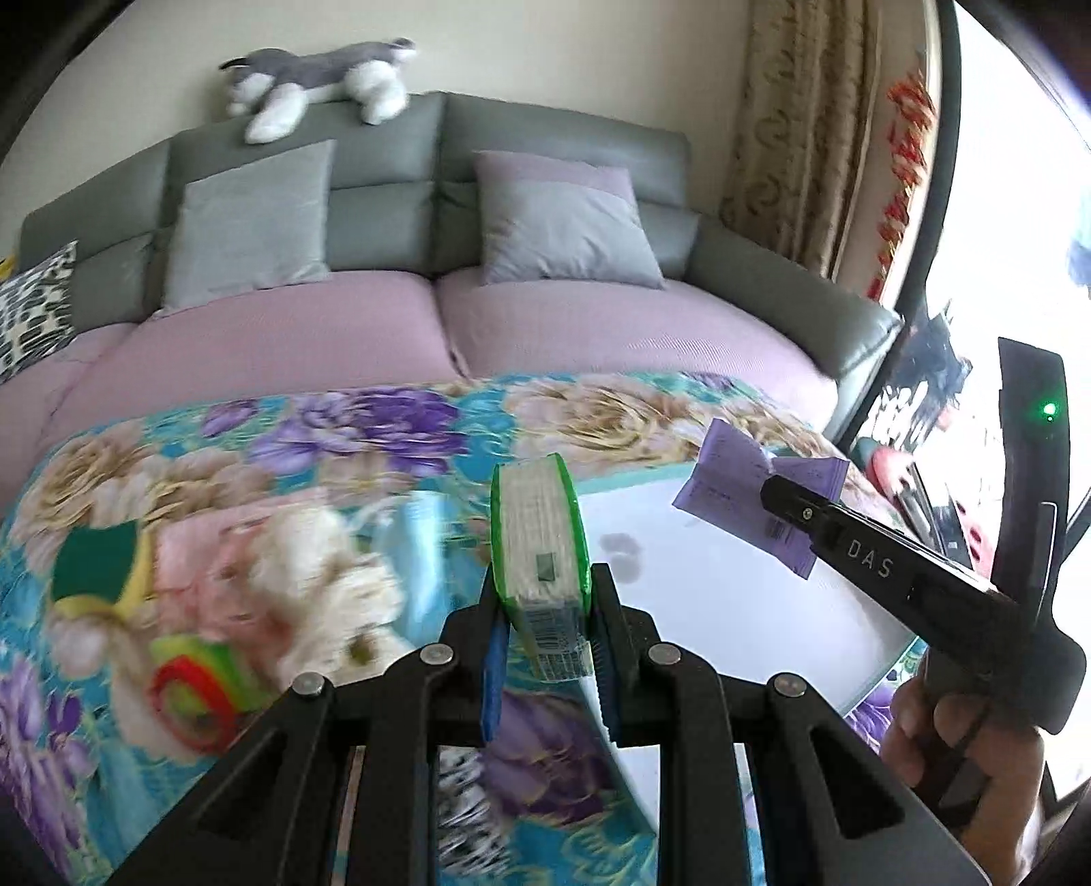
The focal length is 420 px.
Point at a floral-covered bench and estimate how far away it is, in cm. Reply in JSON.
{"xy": [328, 437], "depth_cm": 35.1}
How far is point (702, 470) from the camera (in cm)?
24.2
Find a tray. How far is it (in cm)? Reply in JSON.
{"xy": [716, 587], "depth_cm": 27.8}
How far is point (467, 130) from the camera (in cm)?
80.7
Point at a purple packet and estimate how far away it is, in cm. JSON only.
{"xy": [744, 505], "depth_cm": 21.9}
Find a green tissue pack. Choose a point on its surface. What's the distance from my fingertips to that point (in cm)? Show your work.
Where the fingertips would meet: pixel (543, 578), depth ~ 13.1 cm
Green tissue pack: pixel (543, 546), depth ~ 10.1 cm
Ahead = object depth - fingertip depth = 10.1 - 13.1 = -3.0 cm
Right of the fingertips ~ 0.0 cm
Down from the fingertips ~ -1.6 cm
Total distance = sqrt(ahead**2 + right**2 + down**2) = sqrt((-3.0)**2 + 0.0**2 + (-1.6)**2) = 3.4 cm
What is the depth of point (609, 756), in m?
0.187
